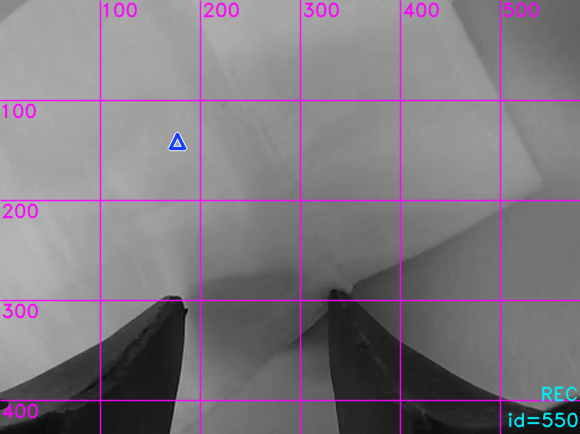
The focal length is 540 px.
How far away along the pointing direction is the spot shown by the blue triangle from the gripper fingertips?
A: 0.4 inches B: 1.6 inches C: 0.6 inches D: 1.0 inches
B
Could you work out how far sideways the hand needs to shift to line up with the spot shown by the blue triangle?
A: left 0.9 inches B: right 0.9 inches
A
